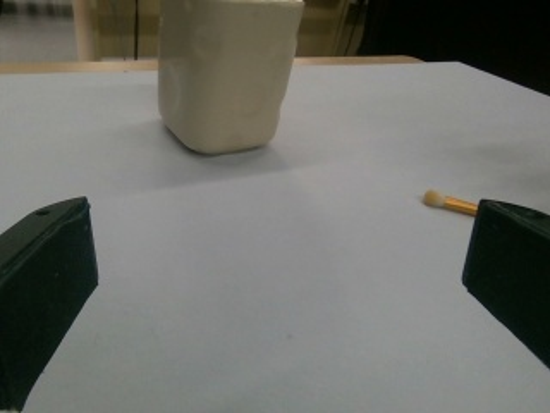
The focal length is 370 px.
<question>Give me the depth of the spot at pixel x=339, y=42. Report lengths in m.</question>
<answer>Roughly 1.919 meters</answer>
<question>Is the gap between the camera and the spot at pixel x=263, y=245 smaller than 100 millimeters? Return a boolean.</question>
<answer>False</answer>
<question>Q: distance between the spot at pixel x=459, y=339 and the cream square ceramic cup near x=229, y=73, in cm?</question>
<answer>Roughly 19.9 centimeters</answer>
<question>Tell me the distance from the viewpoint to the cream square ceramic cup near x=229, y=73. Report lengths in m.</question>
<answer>Roughly 0.239 meters</answer>
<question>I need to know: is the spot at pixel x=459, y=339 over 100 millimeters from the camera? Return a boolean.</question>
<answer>True</answer>
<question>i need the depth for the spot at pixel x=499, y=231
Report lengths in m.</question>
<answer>Roughly 0.087 meters</answer>
